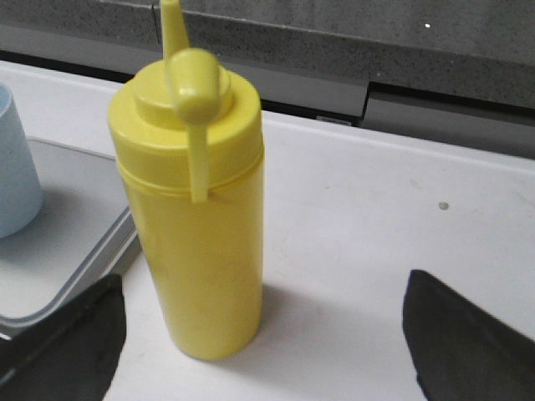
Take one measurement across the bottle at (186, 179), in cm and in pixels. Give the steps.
Actual size ≈ 5.6 cm
Endpoints: (126, 192), (262, 164)
Apparent size = √((262 - 126)² + (192 - 164)²) = 139 px
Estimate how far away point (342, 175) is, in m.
0.380
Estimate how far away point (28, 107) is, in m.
0.449
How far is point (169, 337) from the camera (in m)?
0.262
